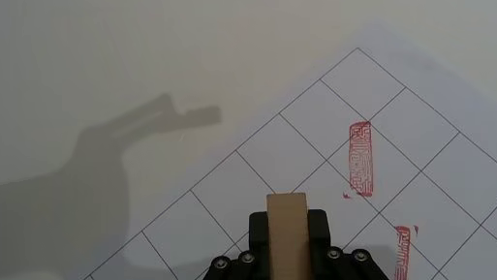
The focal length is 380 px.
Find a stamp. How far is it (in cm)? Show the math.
Position in the image: (359, 150)
Endpoints: (360, 122), (360, 195)
Span in the image = 195 − 122 = 73 px
Actual span ≈ 4.0 cm
Distance from the camera = focal length × actual span / span in the image = 380 × 4.0 / 73 = 20.8 cm
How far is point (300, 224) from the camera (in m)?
0.17
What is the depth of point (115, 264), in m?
0.20
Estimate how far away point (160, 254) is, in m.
0.20
